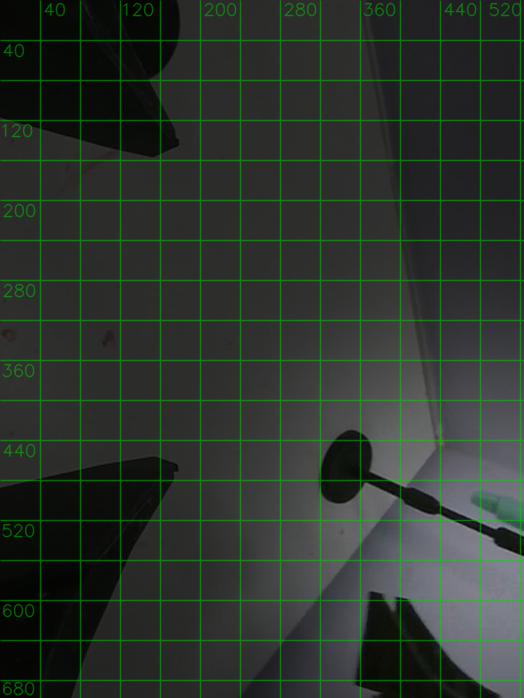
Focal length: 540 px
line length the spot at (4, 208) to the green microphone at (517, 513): 26 in
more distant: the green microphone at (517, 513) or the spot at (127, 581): the green microphone at (517, 513)
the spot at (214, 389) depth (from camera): 24 in
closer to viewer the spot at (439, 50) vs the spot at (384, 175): the spot at (439, 50)
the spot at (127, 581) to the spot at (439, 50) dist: 27 in
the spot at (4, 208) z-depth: 16 in
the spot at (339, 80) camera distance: 25 in
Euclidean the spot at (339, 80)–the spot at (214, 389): 16 in
